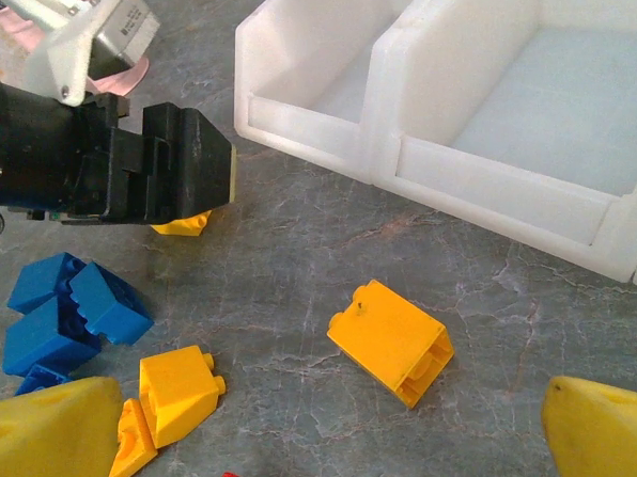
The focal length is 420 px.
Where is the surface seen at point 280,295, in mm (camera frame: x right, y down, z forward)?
(-21, 32, 235)

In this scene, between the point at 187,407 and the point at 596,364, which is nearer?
the point at 596,364

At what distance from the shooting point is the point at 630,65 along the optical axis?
22.8 cm

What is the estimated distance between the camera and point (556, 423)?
87 millimetres

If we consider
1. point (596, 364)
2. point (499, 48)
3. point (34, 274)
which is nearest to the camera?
point (596, 364)

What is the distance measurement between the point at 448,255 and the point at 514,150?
2.88 inches

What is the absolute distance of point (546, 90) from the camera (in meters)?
0.241

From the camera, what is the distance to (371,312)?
0.173 meters

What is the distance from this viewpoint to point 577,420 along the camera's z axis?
0.079m

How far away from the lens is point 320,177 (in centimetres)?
27.6

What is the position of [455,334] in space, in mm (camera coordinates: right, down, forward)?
(62, 44, 187)

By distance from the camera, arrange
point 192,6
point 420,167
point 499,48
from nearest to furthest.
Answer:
point 420,167, point 499,48, point 192,6

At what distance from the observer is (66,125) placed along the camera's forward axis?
19.7 centimetres

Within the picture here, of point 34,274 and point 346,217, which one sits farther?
point 34,274

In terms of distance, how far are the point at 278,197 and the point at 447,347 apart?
15.2 centimetres

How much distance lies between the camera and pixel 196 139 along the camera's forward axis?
221 mm

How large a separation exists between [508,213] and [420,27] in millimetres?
95

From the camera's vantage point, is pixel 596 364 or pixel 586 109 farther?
pixel 586 109

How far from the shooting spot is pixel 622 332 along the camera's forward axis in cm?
16.1

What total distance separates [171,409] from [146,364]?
2.7 centimetres

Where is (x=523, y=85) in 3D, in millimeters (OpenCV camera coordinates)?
(125, -93, 250)

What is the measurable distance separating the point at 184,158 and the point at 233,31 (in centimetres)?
29.9

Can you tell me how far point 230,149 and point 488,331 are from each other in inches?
6.76
